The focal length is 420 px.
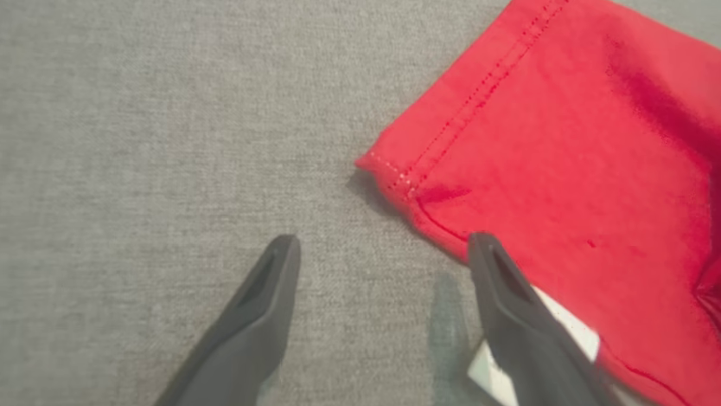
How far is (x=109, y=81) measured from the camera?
0.438 ft

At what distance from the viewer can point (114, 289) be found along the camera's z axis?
104 mm

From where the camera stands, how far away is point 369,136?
141 mm

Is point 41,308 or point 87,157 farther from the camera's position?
point 87,157

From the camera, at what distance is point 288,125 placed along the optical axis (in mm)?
138

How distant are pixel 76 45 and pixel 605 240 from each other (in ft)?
0.593

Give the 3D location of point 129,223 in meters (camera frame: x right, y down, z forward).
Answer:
(-0.059, 0.005, 0.112)

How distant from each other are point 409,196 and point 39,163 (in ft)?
0.324

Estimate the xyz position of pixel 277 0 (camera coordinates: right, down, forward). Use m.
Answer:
(-0.032, -0.078, 0.169)

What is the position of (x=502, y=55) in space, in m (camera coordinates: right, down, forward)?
(0.056, -0.058, 0.165)

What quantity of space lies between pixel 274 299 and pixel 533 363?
47 mm

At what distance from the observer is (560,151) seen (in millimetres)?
149

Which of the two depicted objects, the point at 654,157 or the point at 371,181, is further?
the point at 654,157

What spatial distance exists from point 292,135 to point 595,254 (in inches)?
4.07

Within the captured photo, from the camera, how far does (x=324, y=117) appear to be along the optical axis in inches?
5.59

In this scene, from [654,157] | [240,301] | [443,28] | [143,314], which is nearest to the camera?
[240,301]

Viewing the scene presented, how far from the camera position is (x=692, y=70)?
169mm

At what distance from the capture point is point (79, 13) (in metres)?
0.146

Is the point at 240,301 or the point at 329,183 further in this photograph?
the point at 329,183

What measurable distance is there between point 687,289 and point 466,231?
8.1cm

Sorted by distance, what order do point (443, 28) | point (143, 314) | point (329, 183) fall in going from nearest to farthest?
point (143, 314), point (329, 183), point (443, 28)

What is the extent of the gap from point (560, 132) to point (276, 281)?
12.0 cm

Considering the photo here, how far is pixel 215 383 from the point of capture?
6.4 centimetres
